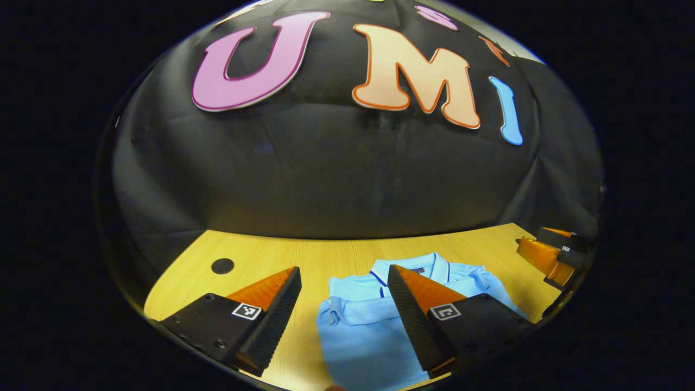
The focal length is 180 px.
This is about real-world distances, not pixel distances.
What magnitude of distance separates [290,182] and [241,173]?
10.1 cm

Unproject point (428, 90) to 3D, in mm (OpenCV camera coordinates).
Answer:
(167, -253, 261)

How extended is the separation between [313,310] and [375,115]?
14.84 inches

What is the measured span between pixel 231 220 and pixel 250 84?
329 millimetres

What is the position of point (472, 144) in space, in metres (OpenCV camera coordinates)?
(0.304, -0.149, 0.321)

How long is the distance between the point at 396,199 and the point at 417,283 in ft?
0.865

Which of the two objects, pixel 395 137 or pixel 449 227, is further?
pixel 449 227

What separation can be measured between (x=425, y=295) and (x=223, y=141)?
1.245 feet

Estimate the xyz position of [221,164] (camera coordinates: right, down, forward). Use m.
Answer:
(-0.245, -0.076, 0.269)

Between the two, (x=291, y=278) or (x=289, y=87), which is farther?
(x=289, y=87)

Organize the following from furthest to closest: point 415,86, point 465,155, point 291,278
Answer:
point 465,155
point 415,86
point 291,278

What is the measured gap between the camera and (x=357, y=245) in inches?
14.74

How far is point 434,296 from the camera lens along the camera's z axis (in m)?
0.084

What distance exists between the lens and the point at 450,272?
0.868ft

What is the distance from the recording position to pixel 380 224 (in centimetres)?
37.9

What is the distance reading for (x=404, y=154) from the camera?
314 mm

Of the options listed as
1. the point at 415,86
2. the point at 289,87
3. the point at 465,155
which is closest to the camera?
the point at 289,87

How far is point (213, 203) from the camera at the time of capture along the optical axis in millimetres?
304

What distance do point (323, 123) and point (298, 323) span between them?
359mm

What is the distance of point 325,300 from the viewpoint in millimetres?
217

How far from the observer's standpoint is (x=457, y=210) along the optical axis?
0.393 meters

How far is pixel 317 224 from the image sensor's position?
36.0 centimetres
